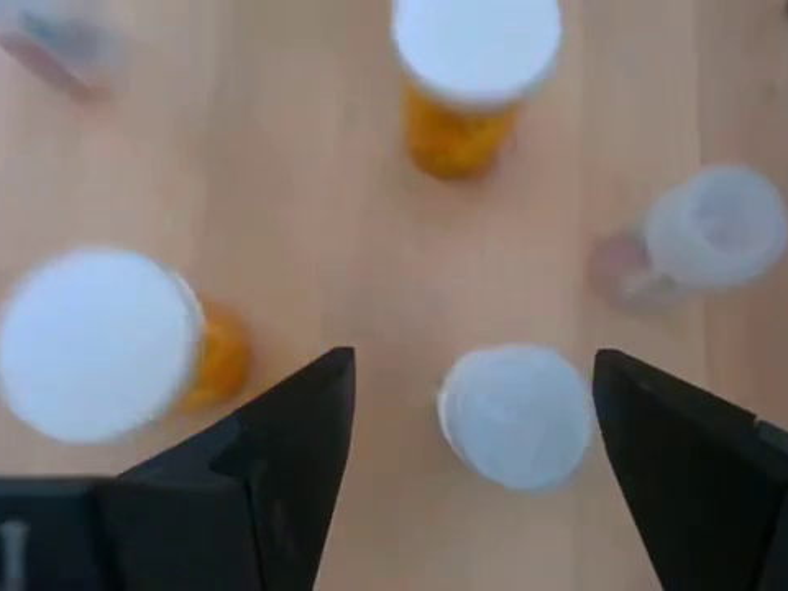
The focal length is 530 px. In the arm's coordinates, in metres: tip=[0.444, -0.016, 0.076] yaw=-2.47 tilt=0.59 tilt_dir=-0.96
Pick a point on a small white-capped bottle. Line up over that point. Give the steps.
Small white-capped bottle: at (519, 416)
Going straight down, the gripper lands at: (466, 391)
Error right in the picture ≈ 0.011 m
Error up in the picture ≈ -0.005 m
Picture right, in the arm's axes = (cos(yaw), sin(yaw)) = (cos(-2.47), sin(-2.47)) = (-0.783, -0.622)
Picture up, in the arm's axes = (-sin(yaw), cos(yaw)) = (0.622, -0.783)
Move = error right × picture right + error up × picture up = 0.011 × (-0.783, -0.622) + (-0.005) × (0.622, -0.783) = (-0.012, -0.003) m
Goal = tip + move = (0.444, -0.016) + (-0.012, -0.003) = (0.432, -0.019) m
Length of the move = √((-0.012)² + (-0.003)²) = 0.012 m
Already lined up (within 0.02 m)? 0.012 < 0.02, so yes
